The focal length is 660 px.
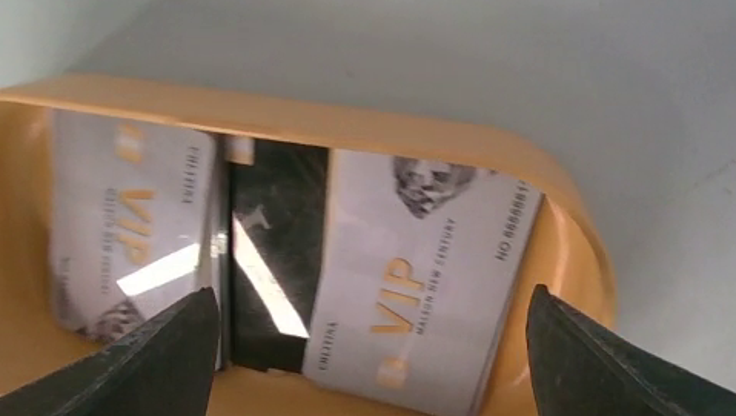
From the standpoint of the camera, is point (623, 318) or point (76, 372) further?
point (623, 318)

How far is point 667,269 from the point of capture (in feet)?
0.625

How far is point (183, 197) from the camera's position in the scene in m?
0.194

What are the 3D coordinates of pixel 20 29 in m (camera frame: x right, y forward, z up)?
(-0.106, 0.204, 0.054)

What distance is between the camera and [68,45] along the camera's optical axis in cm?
20.2

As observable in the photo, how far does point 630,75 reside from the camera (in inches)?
6.88

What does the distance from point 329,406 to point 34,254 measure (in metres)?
0.111

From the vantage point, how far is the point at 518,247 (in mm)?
185

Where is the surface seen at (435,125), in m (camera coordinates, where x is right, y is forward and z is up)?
(0.018, 0.173, 0.021)

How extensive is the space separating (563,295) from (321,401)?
8.4 centimetres

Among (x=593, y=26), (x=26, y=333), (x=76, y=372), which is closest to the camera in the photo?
(x=76, y=372)

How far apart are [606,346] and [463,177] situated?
8.2 centimetres

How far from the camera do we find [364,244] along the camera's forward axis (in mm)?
194

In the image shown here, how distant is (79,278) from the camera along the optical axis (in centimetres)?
21.5

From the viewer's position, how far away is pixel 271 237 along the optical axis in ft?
0.653

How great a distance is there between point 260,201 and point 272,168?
0.011 metres

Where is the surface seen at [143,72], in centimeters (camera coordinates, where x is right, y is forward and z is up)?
(-6.7, 20.0, 4.0)

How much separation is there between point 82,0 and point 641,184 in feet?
0.556

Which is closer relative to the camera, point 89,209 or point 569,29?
point 569,29

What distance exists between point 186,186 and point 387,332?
0.244 feet

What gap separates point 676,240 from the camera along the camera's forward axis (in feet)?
0.614

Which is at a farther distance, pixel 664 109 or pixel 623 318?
pixel 623 318

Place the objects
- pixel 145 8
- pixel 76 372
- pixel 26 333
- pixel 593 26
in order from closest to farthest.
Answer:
pixel 76 372 → pixel 593 26 → pixel 145 8 → pixel 26 333
